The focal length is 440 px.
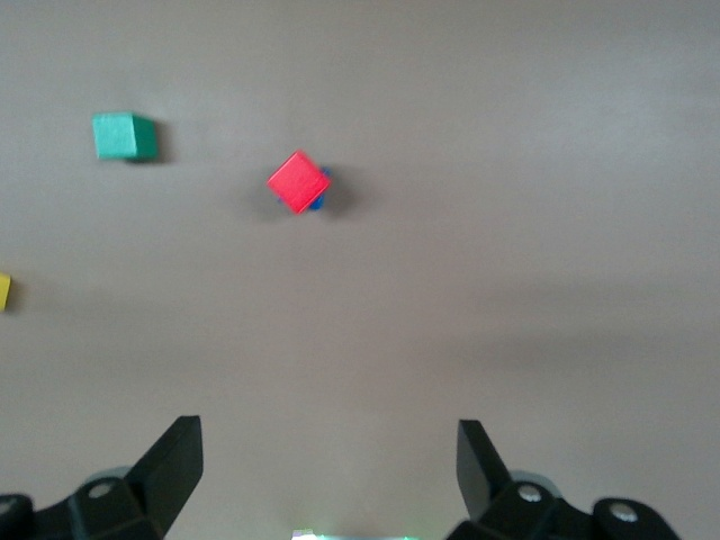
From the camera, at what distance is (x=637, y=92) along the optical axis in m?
0.53

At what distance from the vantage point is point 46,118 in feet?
1.81

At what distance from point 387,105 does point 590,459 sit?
57.4cm

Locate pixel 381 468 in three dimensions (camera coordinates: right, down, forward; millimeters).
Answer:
(28, 289, 637)

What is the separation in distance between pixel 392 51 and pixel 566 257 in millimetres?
345

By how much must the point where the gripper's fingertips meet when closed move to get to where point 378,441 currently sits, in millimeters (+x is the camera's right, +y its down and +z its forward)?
(33, 186, 465)

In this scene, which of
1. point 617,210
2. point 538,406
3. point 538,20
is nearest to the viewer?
point 538,20

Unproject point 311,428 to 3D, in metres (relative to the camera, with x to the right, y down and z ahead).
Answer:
(-0.075, 0.225, 0.626)

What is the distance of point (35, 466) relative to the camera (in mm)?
646

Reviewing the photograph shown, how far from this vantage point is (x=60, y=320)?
0.60 meters

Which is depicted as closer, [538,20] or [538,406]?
[538,20]

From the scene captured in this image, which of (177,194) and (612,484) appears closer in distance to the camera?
(177,194)

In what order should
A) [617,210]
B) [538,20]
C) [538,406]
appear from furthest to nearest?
[538,406] > [617,210] > [538,20]

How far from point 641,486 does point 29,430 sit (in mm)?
905

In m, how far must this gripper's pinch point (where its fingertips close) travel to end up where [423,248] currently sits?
0.43

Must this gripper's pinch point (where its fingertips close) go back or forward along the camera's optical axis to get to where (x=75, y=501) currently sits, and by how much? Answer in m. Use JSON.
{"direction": "back", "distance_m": 0.061}

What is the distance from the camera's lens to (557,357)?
59.9 cm

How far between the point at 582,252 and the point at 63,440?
0.78m

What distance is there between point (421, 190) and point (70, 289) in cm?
49.5

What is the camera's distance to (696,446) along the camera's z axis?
2.039 ft

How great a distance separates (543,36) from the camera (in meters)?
0.52

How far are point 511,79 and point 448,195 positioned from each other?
0.16 metres

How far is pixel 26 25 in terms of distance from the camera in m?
0.53

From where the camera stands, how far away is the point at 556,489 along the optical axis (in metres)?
0.64

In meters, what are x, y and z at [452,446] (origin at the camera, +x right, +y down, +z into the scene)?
(0.130, 0.252, 0.628)

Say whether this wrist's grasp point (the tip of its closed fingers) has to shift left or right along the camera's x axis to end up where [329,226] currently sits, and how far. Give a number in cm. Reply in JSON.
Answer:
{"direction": "left", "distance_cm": 3.3}
